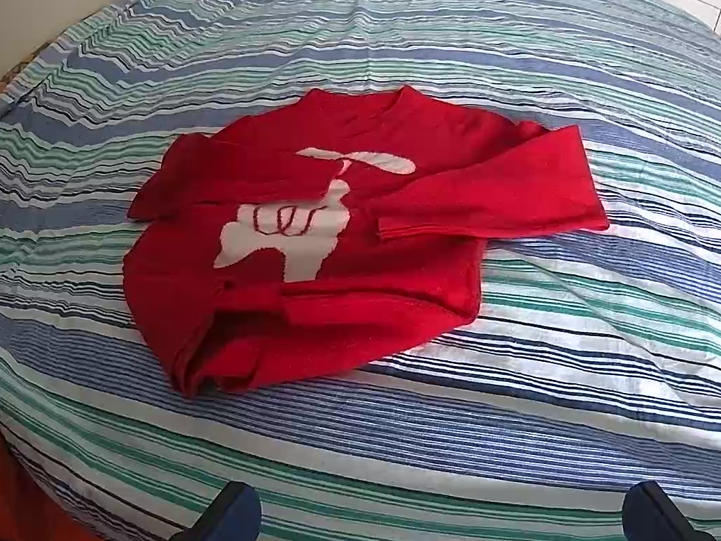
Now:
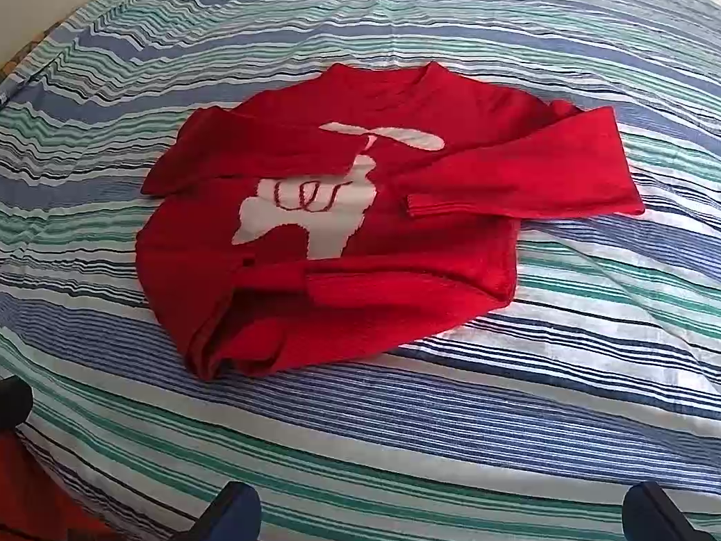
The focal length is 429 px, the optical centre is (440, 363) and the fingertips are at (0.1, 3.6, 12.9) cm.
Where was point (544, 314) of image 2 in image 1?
[508, 330]
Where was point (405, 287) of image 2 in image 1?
[375, 307]
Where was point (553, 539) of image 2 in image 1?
out of view
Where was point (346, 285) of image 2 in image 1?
[319, 306]
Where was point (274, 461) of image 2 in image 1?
[253, 472]
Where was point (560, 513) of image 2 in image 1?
[521, 517]
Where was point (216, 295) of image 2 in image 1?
[198, 316]
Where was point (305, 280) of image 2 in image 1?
[281, 301]
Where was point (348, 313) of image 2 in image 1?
[321, 332]
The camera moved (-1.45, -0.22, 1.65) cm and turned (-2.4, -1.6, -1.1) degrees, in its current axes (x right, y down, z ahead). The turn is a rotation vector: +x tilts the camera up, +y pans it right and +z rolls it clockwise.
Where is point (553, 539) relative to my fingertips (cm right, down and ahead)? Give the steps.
Same point in image 1: out of view, so can't triangulate
Depth ≈ 22.0 cm
Right of the camera ≈ 6.3 cm
Down from the camera ≈ 9.9 cm
Offset = (right, down, depth) - fingertips = (6.3, 9.9, 22.0) - (0.1, 3.6, 12.9) = (6.2, 6.3, 9.1) cm
Between the fingers? no
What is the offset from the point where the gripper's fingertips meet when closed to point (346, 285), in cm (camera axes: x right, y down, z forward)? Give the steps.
Same point in image 1: (319, 306)
Lens distortion: too large to triangulate
Depth ≈ 29.3 cm
Right of the camera ≈ -6.6 cm
Down from the camera ≈ -5.5 cm
Offset = (right, down, depth) - fingertips = (-6.6, -5.5, 29.3) - (0.1, 3.6, 12.9) = (-6.7, -9.1, 16.4) cm
Between the fingers? no
